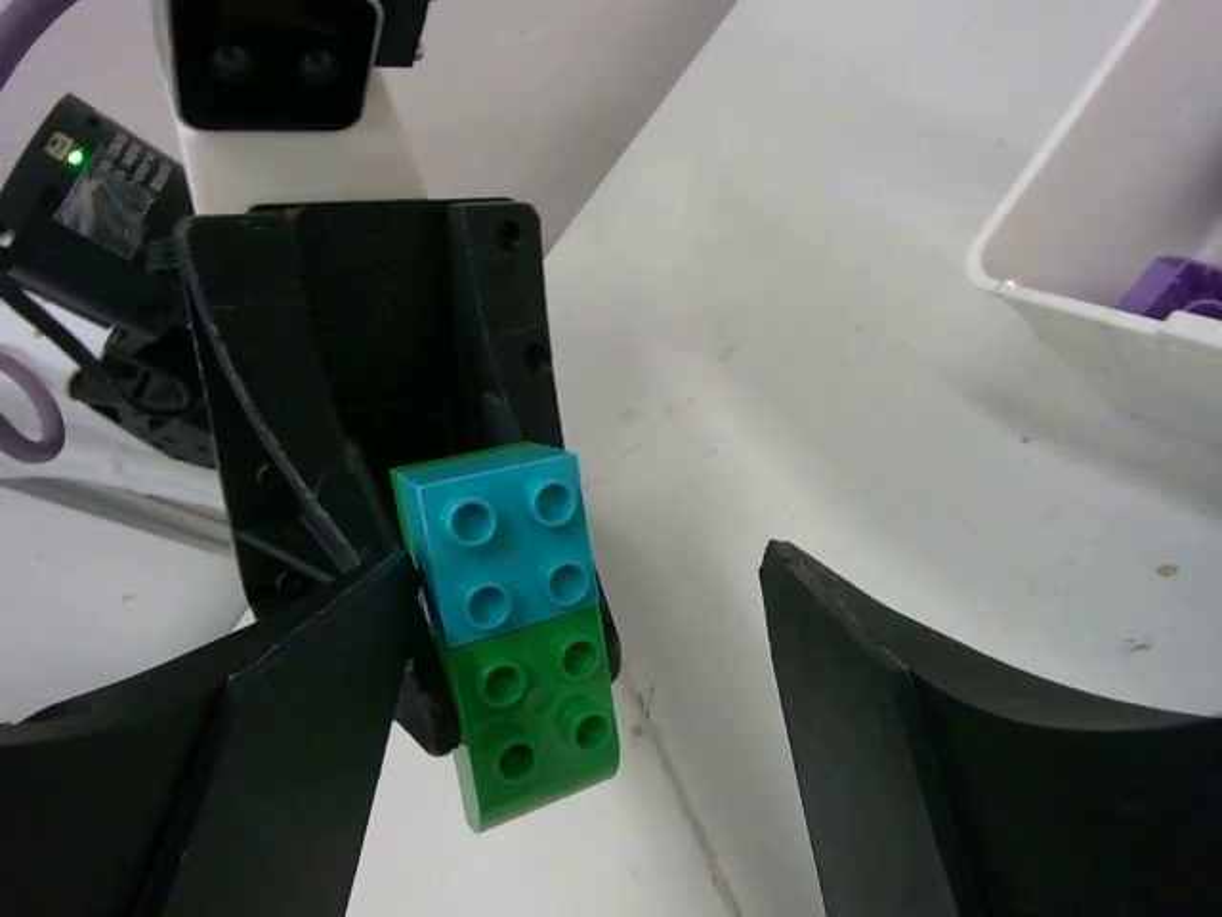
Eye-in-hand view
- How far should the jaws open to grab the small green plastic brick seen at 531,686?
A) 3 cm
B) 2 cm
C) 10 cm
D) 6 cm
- A)
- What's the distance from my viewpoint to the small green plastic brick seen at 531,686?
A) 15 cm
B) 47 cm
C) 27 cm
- A)
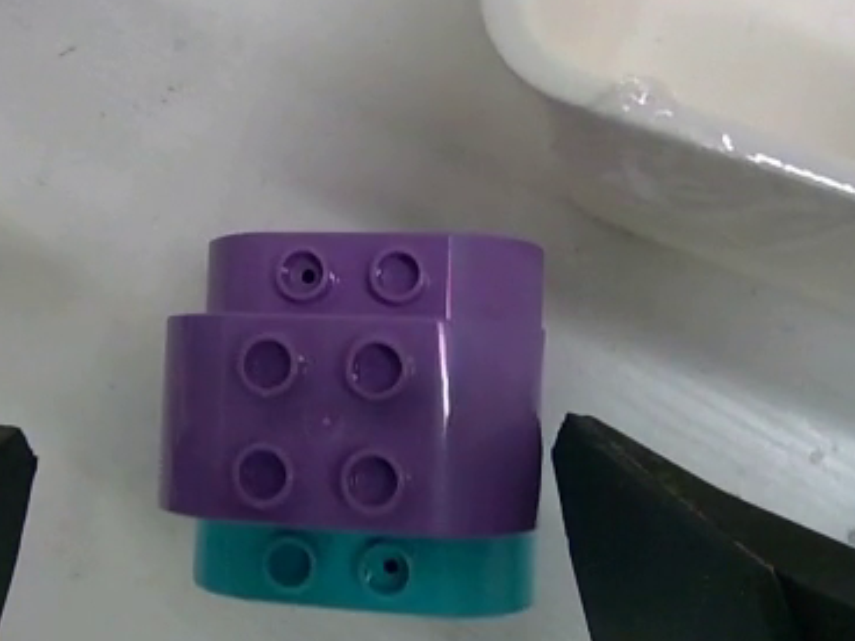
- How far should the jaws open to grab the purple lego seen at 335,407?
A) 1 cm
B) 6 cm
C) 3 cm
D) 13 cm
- B)
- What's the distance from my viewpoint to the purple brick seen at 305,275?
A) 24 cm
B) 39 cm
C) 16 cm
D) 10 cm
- C)
